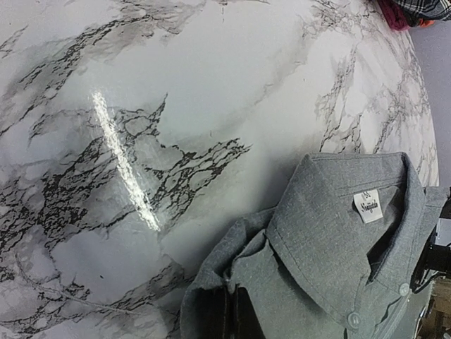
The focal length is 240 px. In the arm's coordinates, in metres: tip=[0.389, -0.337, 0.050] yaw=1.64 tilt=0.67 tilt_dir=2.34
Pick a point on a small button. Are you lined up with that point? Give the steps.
Small button: pixel (354, 320)
Going straight down, the gripper lands at: (195, 267)
Offset right in the image ≈ 0.099 m
Offset up in the image ≈ -0.057 m
Image right, in the arm's axes = (cos(yaw), sin(yaw)) = (cos(1.64), sin(1.64)) = (-0.069, 0.998)
Image up, in the arm's axes = (-sin(yaw), cos(yaw)) = (-0.998, -0.069)
Move = offset right × image right + offset up × image up = 0.099 × (-0.069, 0.998) + (-0.057) × (-0.998, -0.069) = (0.050, 0.103) m
Goal = tip + move = (0.389, -0.337) + (0.050, 0.103) = (0.439, -0.234) m
Distance to move = √(0.050² + 0.103²) = 0.114 m
Lined up (within 0.02 m)? 0.114 ≥ 0.02, so no
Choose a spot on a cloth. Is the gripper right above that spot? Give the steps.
Cloth: pixel (323, 273)
Going straight down, the gripper lands at: (195, 267)
Offset right in the image ≈ 0.065 m
Offset up in the image ≈ -0.007 m
Image right, in the arm's axes = (cos(yaw), sin(yaw)) = (cos(1.64), sin(1.64)) = (-0.069, 0.998)
Image up, in the arm's axes = (-sin(yaw), cos(yaw)) = (-0.998, -0.069)
Move = offset right × image right + offset up × image up = 0.065 × (-0.069, 0.998) + (-0.007) × (-0.998, -0.069) = (0.003, 0.065) m
Goal = tip + move = (0.389, -0.337) + (0.003, 0.065) = (0.392, -0.272) m
Distance to move = √(0.003² + 0.065²) = 0.065 m
Lined up (within 0.02 m)? 0.065 ≥ 0.02, so no
